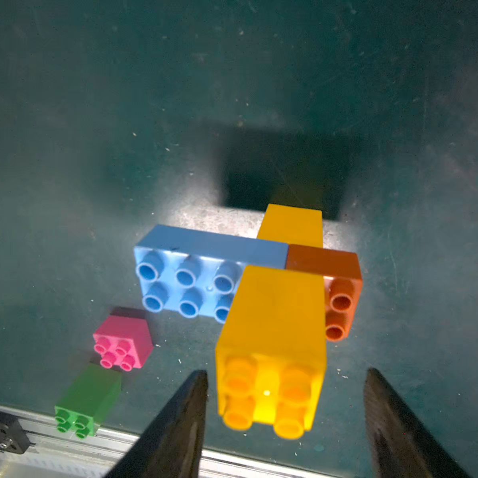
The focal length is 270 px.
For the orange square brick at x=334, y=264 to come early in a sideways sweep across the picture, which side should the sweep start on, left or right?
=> right
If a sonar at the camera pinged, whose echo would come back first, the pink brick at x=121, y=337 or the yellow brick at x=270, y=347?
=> the yellow brick
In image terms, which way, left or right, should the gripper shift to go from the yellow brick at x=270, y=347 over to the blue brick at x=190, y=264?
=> left
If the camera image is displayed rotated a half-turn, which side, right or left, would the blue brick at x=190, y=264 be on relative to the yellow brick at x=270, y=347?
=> right
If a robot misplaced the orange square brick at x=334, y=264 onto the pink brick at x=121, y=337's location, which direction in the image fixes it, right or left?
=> right
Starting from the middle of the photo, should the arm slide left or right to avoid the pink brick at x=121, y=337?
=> right
